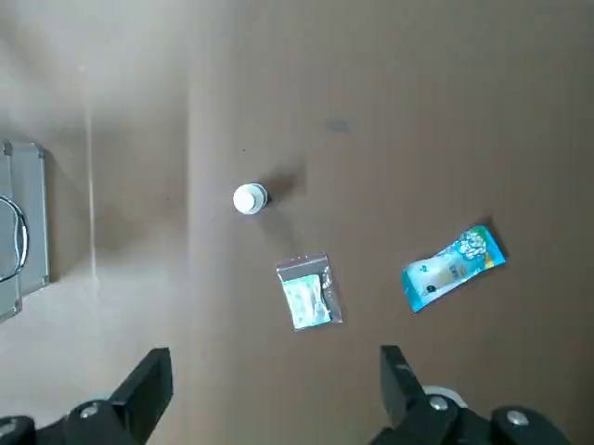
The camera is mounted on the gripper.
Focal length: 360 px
Prompt: Can you measure the point at (x=30, y=65) to the box at (x=19, y=231)?
a) 569 millimeters
b) 275 millimeters
c) 1178 millimeters
d) 2437 millimeters
Response: b

Prompt: Estimate the distance that separates the point at (x=272, y=255) and the point at (x=521, y=364).
a) 486 millimeters
b) 296 millimeters
Response: a

Prompt: Along the viewing direction, how far away is the box at (x=19, y=231)?
a) 1004 millimeters
b) 551 millimeters
Response: b

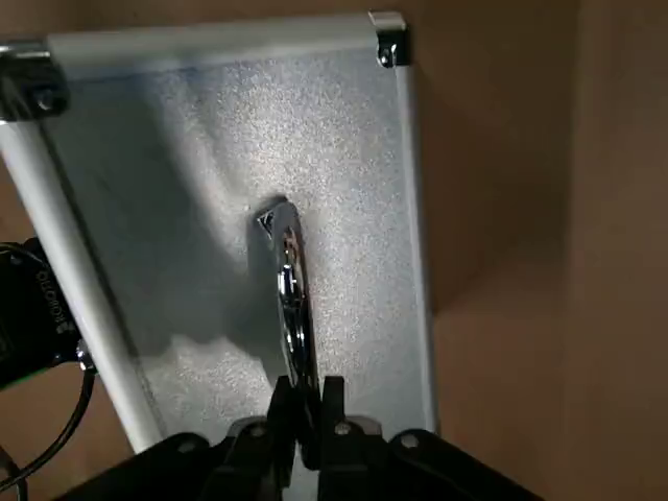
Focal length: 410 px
Prompt: Can you measure the chrome handle at (x=284, y=271) to the point at (x=434, y=260)?
a) 251 millimeters
b) 447 millimeters
Response: a

Prompt: Estimate the distance that separates the point at (x=162, y=279) and the point at (x=364, y=145).
a) 47 millimeters
b) 96 millimeters
c) 198 millimeters
d) 23 millimeters
Response: b

Prompt: Along the viewing direction, how far away is the point at (x=162, y=279)?
a) 592 millimeters
b) 153 millimeters
c) 301 millimeters
Response: b

